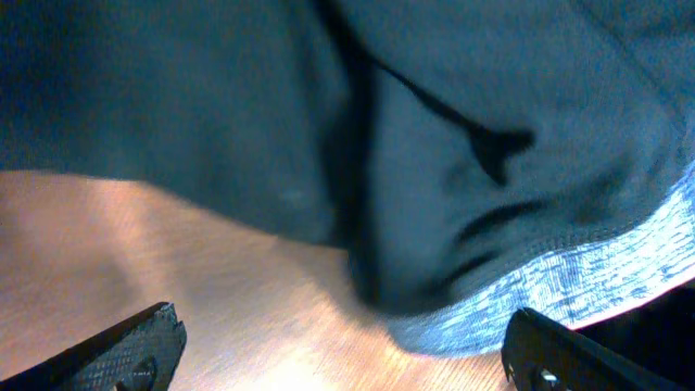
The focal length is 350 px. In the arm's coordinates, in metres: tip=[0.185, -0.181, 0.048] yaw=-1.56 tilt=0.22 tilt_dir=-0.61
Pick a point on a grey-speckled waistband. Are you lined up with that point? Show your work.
Grey-speckled waistband: at (565, 284)
Where the gripper would land: (326, 240)
Offset right in the image ≈ 0.089 m
Offset up in the image ≈ -0.009 m
Image right, in the arm's axes = (cos(yaw), sin(yaw)) = (cos(-1.56), sin(-1.56)) = (0.011, -1.000)
Image up, in the arm's axes = (-sin(yaw), cos(yaw)) = (1.000, 0.011)
Move = offset right × image right + offset up × image up = 0.089 × (0.011, -1.000) + (-0.009) × (1.000, 0.011) = (-0.008, -0.089) m
Target = tip + move = (0.185, -0.181) + (-0.008, -0.089) = (0.177, -0.270) m
Length of the move = √((-0.008)² + (-0.089)²) = 0.089 m
Lined up (within 0.02 m)? 0.089 ≥ 0.02, so no
